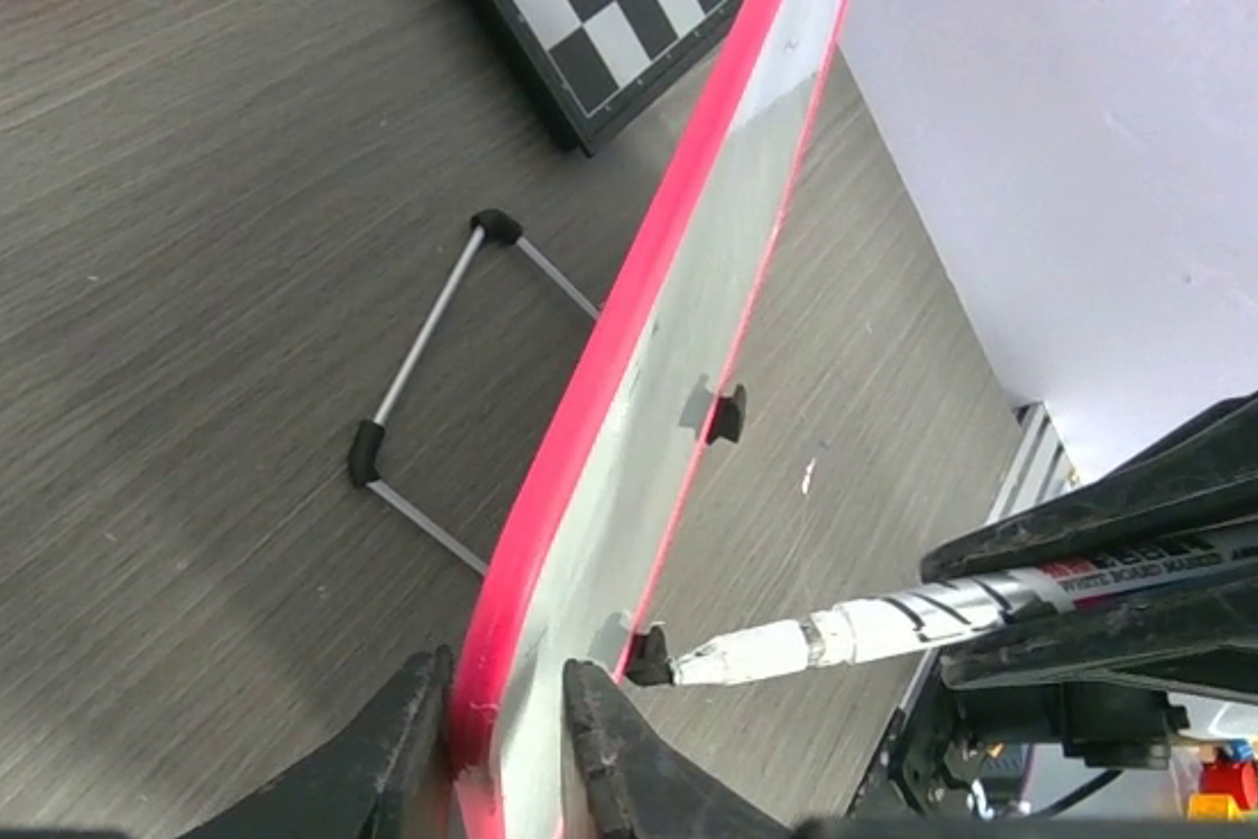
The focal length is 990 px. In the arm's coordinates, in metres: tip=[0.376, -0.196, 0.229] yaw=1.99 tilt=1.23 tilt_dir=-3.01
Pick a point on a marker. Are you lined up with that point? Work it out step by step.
Marker: at (920, 618)
Going straight down, the gripper lands at: (93, 746)
Gap right in the image ≈ 0.053 m
Gap up in the image ≈ 0.008 m
Image right, in the arm's axes = (cos(yaw), sin(yaw)) = (cos(1.99), sin(1.99)) = (-0.407, 0.913)
Image up, in the arm's axes = (-sin(yaw), cos(yaw)) = (-0.913, -0.407)
Move = gap right · image right + gap up · image up = 0.053 · (-0.407, 0.913) + 0.008 · (-0.913, -0.407) = (-0.029, 0.045) m
Goal = tip + move = (0.376, -0.196) + (-0.029, 0.045) = (0.347, -0.151) m
Length of the move = √((-0.029)² + 0.045²) = 0.054 m
Lined up (within 0.02 m)? 0.054 ≥ 0.02, so no
